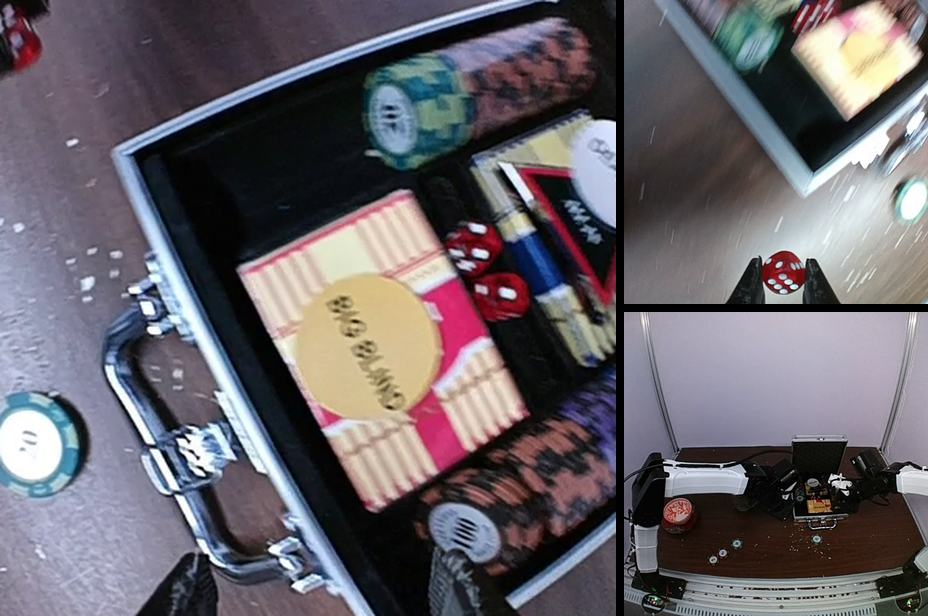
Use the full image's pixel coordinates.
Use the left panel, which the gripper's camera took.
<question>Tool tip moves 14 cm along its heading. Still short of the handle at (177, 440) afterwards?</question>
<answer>No.</answer>
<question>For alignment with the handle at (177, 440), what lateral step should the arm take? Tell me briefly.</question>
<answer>Measured left/right from the fingertips, the handle at (177, 440) sits 1.8 in to the left.</answer>
